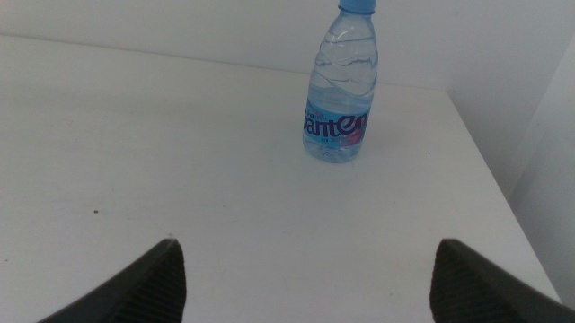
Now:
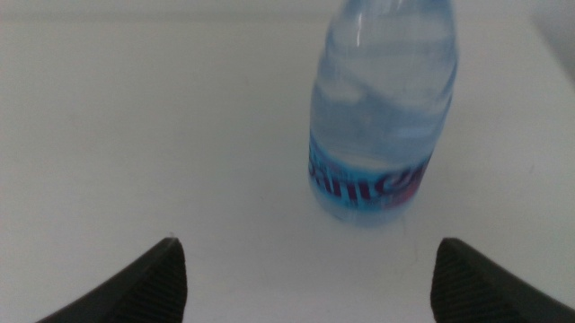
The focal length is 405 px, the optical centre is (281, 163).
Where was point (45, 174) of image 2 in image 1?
[146, 117]
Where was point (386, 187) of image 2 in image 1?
[342, 128]
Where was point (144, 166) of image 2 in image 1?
[205, 122]
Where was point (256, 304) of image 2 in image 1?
[267, 179]
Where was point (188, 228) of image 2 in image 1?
[230, 148]
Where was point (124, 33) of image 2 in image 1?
[192, 65]
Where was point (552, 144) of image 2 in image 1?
[447, 144]
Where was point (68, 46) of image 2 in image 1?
[157, 66]
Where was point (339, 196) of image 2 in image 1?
[318, 135]
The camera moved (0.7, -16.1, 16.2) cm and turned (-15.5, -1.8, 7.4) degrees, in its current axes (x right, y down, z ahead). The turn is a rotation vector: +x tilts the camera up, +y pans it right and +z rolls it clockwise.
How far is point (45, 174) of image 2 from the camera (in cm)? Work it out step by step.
In image 1: (146, 117)
Lens distortion: small
Without the rotation = (146, 117) rotated by (15.5, 1.8, -7.4) degrees = (139, 20)
Disparity in y = 20 − 174 = -154 px
Pixels from centre = 20 − 163 = -143 px
Depth = (focal length × move down − pixels from centre × move ahead) / disparity = (405 × (-16.1) − (-143) × 16.2) / (-154) = (-6520.5 − (-2316.6)) / (-154) = -4203.9 / (-154) = 27.3 cm
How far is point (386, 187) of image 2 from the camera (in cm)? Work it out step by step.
In image 1: (342, 128)
Lens distortion: small
Without the rotation = (342, 128) rotated by (15.5, 1.8, -7.4) degrees = (347, 3)
Disparity in y = 3 − 187 = -184 px
Pixels from centre = 3 − 163 = -160 px
Depth = (focal length × move down − pixels from centre × move ahead) / disparity = (405 × (-16.1) − (-160) × 16.2) / (-184) = (-6520.5 − (-2592)) / (-184) = -3928.5 / (-184) = 21.4 cm
